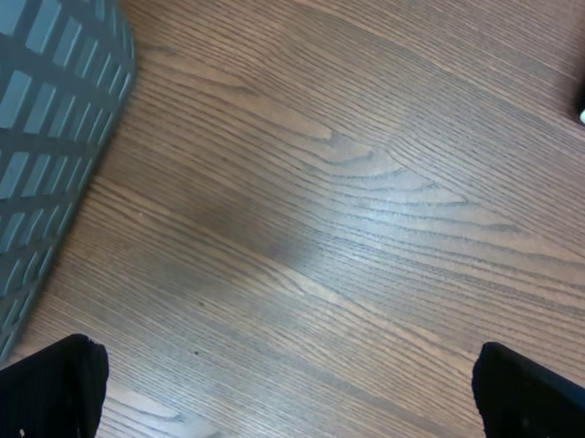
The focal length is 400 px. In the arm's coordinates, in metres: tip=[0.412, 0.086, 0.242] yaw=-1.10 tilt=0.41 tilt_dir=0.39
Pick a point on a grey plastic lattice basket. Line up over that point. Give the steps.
Grey plastic lattice basket: at (14, 67)
Going straight down, the gripper lands at: (273, 244)
Offset right in the picture ≈ -0.112 m
Offset up in the picture ≈ 0.094 m
Picture right, in the arm's axes = (cos(yaw), sin(yaw)) = (cos(-1.10), sin(-1.10)) = (0.454, -0.891)
Picture up, in the arm's axes = (-sin(yaw), cos(yaw)) = (0.891, 0.454)
Move = offset right × picture right + offset up × picture up = -0.112 × (0.454, -0.891) + 0.094 × (0.891, 0.454) = (0.033, 0.142) m
Goal = tip + move = (0.412, 0.086) + (0.033, 0.142) = (0.445, 0.228) m
Length of the move = √(0.033² + 0.142²) = 0.146 m
Lined up to begin with (within 0.02 m)? 0.146 ≥ 0.02, so no
